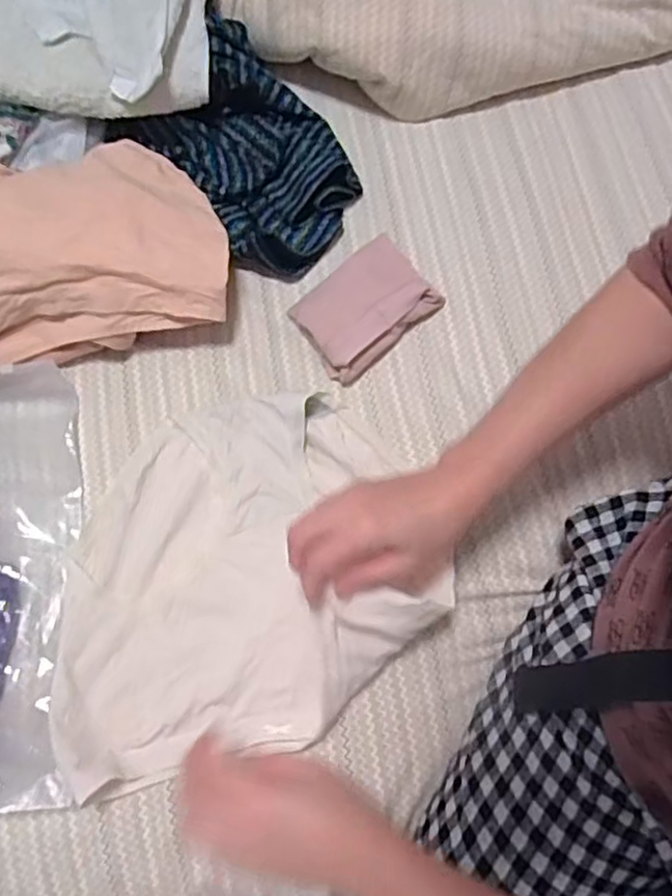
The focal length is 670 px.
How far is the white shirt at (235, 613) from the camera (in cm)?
54.8
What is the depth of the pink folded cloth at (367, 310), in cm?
64.3
